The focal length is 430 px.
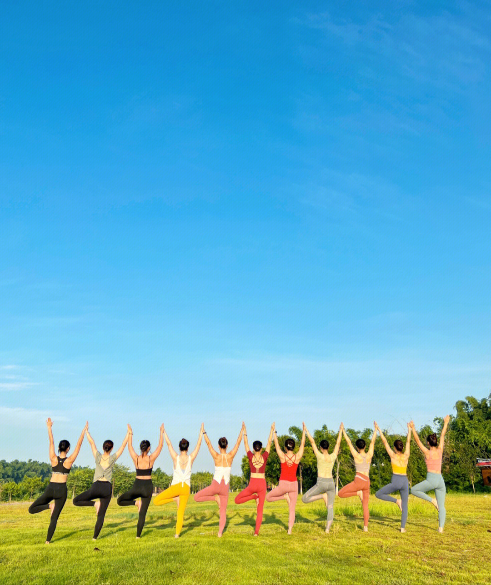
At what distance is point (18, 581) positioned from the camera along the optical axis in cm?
841

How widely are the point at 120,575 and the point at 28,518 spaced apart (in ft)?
64.1

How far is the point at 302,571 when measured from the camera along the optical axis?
29.9ft

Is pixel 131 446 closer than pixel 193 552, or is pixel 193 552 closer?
pixel 193 552

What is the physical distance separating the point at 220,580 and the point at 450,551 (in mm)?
6491

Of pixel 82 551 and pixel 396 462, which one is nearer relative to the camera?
pixel 82 551

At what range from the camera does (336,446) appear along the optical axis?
46.4 feet

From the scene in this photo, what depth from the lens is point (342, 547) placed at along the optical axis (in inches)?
460

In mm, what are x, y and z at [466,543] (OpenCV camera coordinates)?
(6214, 7078, 12141)

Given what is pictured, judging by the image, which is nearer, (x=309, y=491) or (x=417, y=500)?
(x=309, y=491)

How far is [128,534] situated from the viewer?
1380 cm

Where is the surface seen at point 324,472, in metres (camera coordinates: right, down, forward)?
(2.58, 5.86, 14.00)

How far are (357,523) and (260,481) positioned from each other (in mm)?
5086

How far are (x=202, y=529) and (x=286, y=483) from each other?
150 inches

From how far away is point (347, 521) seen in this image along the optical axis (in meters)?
16.9

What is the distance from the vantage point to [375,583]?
8289 millimetres

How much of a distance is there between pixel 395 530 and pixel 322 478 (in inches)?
130

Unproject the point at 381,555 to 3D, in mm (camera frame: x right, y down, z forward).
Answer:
(3384, 6543, 10719)

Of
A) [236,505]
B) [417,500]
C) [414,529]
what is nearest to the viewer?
[414,529]

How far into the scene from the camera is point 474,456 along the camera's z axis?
52.5 metres

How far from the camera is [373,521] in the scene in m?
16.9

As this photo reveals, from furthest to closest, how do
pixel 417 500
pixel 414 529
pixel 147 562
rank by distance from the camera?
pixel 417 500, pixel 414 529, pixel 147 562

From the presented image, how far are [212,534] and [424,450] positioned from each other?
734cm
